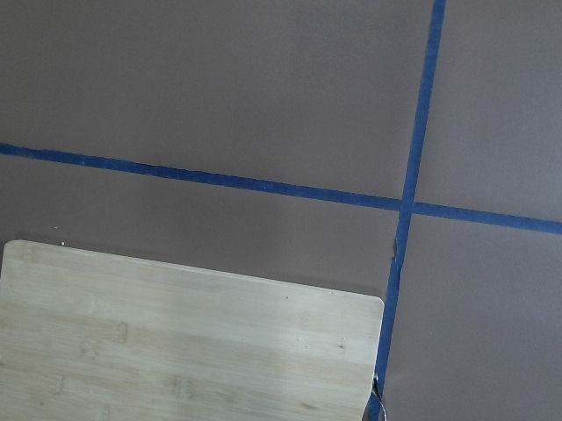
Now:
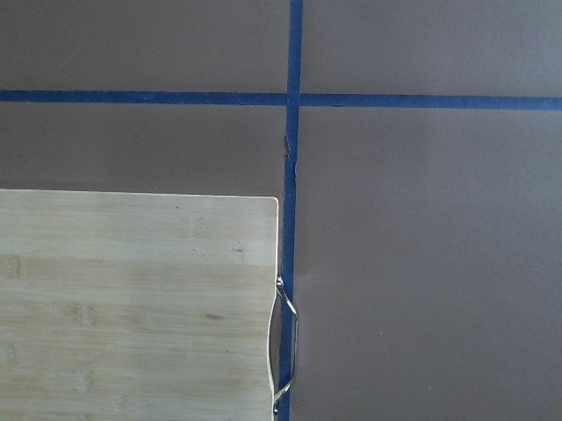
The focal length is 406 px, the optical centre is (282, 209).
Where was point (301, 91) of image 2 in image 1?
[416, 200]
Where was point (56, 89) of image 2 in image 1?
[181, 167]
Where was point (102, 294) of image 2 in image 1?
[203, 370]
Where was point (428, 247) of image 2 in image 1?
[520, 363]
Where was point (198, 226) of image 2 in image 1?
[303, 318]
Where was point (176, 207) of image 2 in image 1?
[285, 297]
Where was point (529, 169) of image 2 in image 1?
out of view
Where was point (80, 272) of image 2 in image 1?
[184, 346]
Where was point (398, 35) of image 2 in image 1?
[515, 159]
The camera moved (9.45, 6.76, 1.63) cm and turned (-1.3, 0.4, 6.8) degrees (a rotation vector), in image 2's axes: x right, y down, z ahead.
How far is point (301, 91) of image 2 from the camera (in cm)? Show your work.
Match in image 1: (416, 200)
Lens distortion: small
Without the rotation = (416, 200) rotated by (1.3, -0.4, -6.8) degrees = (410, 175)
Disparity in x = 410 - 301 = 109 px
Pixels from centre = 410 - 282 = 128 px
Depth = (focal length * move right - pixels from centre * move ahead) / disparity = (406 * 9.45 - 128 * 1.63) / 109 = (3836.7 - 208.64) / 109 = 3628.06 / 109 = 33.3 cm
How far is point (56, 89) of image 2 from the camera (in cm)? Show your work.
Match in image 1: (181, 167)
Lens distortion: small
Without the rotation = (181, 167) rotated by (1.3, -0.4, -6.8) degrees = (173, 170)
Disparity in x = 173 - 56 = 117 px
Pixels from centre = 173 - 282 = -109 px
Depth = (focal length * move right - pixels from centre * move ahead) / disparity = (406 * 9.45 - (-109) * 1.63) / 117 = (3836.7 - (-177.67)) / 117 = 4014.37 / 117 = 34.3 cm
